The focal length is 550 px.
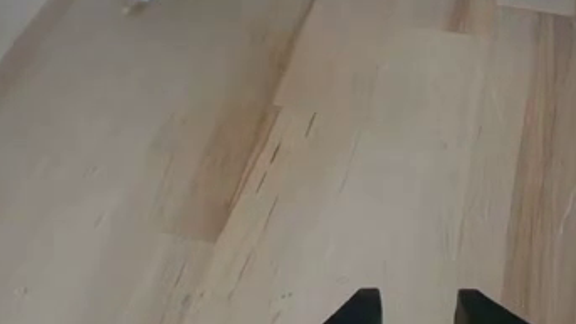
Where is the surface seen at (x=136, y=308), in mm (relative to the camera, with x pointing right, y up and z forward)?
(-55, -54, 205)

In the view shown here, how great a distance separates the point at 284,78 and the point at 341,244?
9.3cm

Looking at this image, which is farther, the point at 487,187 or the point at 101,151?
the point at 101,151

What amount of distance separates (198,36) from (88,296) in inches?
5.52

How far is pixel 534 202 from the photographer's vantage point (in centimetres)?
20.9

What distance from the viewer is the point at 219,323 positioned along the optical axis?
198mm

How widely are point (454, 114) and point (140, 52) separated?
0.15m

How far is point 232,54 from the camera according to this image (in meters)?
0.28

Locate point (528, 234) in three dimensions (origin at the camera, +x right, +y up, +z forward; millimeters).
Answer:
(94, -28, 201)

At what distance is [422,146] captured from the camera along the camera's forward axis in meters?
0.23

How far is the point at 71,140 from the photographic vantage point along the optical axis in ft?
0.84

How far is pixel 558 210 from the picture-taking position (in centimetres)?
20.6

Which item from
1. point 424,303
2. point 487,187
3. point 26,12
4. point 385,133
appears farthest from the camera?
point 26,12

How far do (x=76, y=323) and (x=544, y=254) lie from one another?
17.6cm

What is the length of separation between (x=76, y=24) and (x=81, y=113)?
62 mm

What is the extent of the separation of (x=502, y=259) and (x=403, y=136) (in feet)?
0.23

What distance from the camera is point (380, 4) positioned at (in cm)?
28.9

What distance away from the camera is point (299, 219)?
0.22 m

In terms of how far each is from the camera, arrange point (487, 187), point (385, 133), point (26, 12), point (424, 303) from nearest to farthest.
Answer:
point (424, 303), point (487, 187), point (385, 133), point (26, 12)

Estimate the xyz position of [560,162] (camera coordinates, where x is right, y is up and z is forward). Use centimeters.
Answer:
(11.6, 0.1, 21.9)

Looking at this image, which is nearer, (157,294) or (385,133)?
(157,294)

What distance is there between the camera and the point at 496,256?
0.648ft

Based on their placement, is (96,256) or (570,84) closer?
(96,256)
